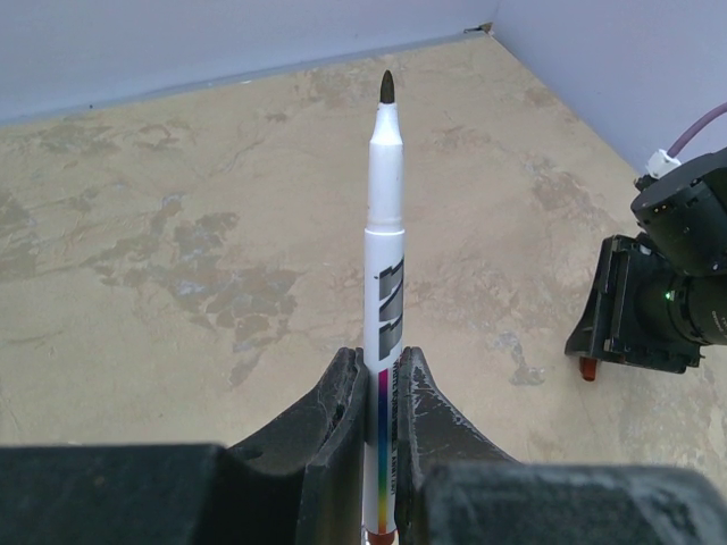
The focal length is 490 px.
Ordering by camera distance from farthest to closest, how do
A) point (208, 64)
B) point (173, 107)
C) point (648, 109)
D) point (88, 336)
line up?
1. point (648, 109)
2. point (208, 64)
3. point (173, 107)
4. point (88, 336)

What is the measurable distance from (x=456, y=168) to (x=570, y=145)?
18.8 cm

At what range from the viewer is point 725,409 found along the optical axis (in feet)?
1.454

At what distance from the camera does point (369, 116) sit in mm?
594

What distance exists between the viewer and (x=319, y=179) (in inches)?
20.59

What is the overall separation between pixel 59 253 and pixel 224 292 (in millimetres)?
136

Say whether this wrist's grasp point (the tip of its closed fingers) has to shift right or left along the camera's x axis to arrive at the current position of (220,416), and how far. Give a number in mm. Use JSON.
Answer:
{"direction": "left", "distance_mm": 112}

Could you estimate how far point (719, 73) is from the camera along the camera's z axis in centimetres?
53.9

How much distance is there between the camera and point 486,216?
0.533 meters

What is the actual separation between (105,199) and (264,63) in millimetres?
272

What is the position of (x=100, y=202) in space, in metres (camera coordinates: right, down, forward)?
(-0.235, -0.063, 0.462)

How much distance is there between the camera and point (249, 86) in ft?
1.927

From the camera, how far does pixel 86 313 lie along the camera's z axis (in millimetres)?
403

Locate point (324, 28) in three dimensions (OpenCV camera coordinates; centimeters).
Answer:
(-4.9, -31.3, 63.7)

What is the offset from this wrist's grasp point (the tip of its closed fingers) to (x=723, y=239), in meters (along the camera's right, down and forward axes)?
(0.191, -0.044, 0.102)

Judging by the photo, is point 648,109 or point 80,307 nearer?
point 80,307

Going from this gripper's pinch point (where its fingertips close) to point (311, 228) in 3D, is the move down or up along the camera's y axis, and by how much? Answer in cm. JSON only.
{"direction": "up", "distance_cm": 6.8}

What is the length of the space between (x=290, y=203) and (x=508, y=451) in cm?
30.7

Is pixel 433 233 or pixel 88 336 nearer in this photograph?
pixel 88 336

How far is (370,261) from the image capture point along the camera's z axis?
0.385 ft

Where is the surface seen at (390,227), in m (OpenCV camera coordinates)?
(0.006, -0.010, 0.114)

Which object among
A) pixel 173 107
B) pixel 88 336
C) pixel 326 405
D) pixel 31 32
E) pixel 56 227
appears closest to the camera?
pixel 326 405

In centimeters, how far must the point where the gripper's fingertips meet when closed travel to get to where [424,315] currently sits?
30.6

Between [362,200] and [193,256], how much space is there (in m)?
0.175

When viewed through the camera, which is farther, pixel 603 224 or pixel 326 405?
pixel 603 224

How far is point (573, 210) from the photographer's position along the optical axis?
1.852 feet

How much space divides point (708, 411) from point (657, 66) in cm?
43.4
